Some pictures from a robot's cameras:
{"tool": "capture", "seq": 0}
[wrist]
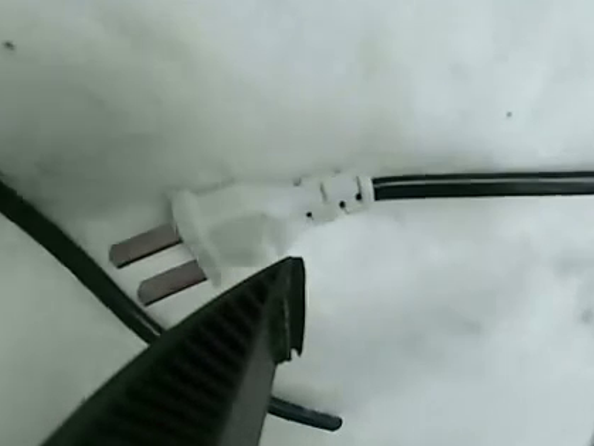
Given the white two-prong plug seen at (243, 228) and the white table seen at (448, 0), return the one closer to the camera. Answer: the white table
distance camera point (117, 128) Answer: around 126 mm
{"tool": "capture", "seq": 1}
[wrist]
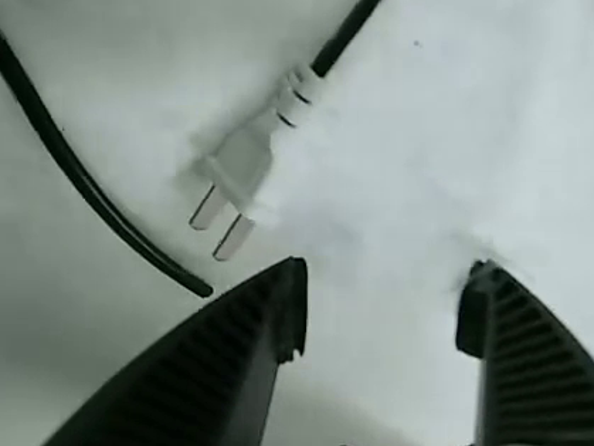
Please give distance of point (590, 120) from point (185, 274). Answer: around 118 mm
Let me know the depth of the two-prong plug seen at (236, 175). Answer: around 172 mm
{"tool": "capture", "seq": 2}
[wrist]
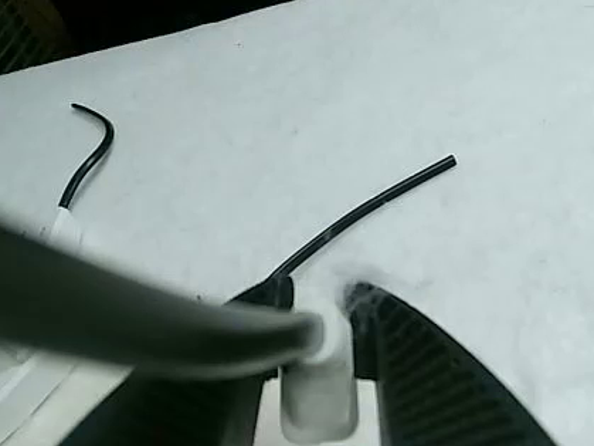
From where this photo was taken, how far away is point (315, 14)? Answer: around 423 mm
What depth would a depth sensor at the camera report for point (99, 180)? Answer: around 381 mm
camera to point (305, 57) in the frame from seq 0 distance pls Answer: around 117 mm
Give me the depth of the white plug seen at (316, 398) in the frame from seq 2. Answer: around 121 mm
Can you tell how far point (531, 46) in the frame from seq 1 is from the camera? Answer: around 145 mm
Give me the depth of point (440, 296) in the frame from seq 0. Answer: around 152 mm
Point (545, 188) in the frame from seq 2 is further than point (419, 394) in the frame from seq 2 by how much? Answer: around 166 mm
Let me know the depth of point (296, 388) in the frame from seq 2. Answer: around 120 mm
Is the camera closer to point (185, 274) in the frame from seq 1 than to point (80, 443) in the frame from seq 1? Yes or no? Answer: no
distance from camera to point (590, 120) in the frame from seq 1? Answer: around 156 mm
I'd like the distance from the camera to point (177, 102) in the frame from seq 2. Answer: around 409 mm
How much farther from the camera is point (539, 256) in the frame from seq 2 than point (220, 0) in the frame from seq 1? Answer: 106 mm
